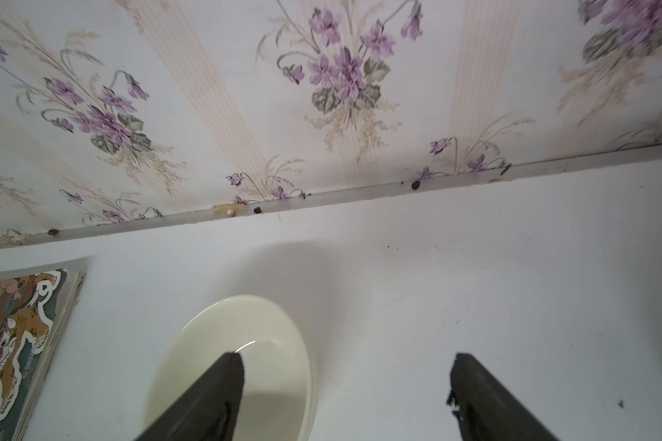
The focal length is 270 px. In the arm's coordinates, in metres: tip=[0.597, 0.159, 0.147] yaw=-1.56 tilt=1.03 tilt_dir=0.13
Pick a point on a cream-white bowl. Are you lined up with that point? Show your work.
Cream-white bowl: pixel (243, 324)
Where the gripper would land if lowered straight down: (377, 383)
Gap right in the image ≈ -0.105 m
Gap up in the image ≈ 0.037 m
Image right, in the arm's axes = (cos(yaw), sin(yaw)) = (cos(-1.56), sin(-1.56)) = (0.011, -1.000)
Image up, in the arm's axes = (-sin(yaw), cos(yaw)) = (1.000, 0.011)
Move = gap right * image right + gap up * image up = -0.105 * (0.011, -1.000) + 0.037 * (1.000, 0.011) = (0.036, 0.105) m
Goal = tip + move = (0.597, 0.159) + (0.036, 0.105) = (0.633, 0.264) m
Length of the move = sqrt(0.036^2 + 0.105^2) = 0.111 m
Lined up (within 0.02 m)? 0.111 >= 0.02, so no
